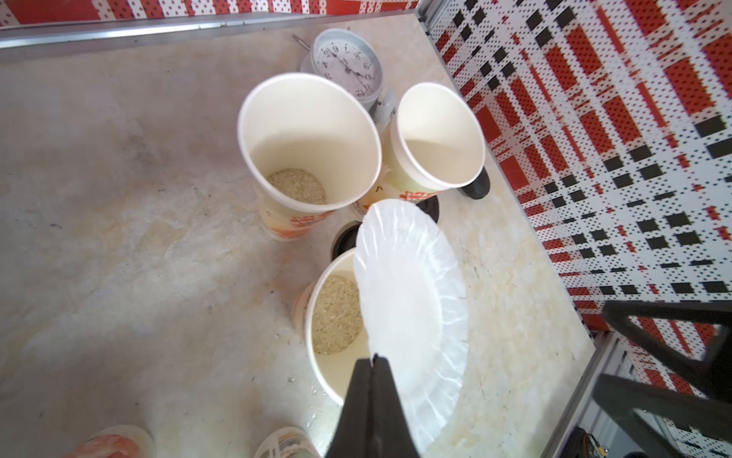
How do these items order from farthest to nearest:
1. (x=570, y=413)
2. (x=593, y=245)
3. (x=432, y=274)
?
(x=593, y=245), (x=570, y=413), (x=432, y=274)

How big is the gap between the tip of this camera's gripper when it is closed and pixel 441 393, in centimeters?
7.0

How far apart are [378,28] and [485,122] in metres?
0.287

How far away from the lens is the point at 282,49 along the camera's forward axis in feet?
1.190

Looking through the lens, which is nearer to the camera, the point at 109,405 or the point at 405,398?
the point at 405,398

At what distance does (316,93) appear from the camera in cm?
17.8

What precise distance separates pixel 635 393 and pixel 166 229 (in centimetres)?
37.1

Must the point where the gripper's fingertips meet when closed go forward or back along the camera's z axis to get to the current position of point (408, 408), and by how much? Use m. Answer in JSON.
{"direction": "forward", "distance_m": 0.027}

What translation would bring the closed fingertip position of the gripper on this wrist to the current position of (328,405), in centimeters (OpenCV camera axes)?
(-4.6, 13.6, 19.0)

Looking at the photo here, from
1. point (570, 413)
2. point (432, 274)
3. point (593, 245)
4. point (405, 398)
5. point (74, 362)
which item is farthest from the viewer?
point (593, 245)

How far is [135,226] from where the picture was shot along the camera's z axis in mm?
250

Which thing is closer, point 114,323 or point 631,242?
point 114,323

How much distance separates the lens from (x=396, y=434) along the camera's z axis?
0.061 metres

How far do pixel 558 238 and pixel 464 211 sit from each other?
10.42 inches

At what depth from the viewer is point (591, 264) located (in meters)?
0.515

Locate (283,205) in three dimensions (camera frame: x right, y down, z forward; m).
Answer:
(-0.055, -0.012, 0.164)

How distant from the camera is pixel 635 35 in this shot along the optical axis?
1.164ft

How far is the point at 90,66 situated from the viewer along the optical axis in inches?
10.43

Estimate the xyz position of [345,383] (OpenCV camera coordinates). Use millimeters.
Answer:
(-17, 101, 177)

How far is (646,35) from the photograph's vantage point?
347 millimetres

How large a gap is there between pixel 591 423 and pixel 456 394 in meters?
0.496

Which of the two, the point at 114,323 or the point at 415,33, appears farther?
the point at 415,33

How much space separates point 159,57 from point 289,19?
0.194m

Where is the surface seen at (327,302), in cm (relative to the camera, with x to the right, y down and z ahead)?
(-4.1, 6.9, 24.7)

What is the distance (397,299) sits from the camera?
13.9 centimetres

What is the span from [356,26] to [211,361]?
49.2cm

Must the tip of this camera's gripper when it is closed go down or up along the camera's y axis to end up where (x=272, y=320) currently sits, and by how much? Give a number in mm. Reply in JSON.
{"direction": "down", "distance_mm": 45}
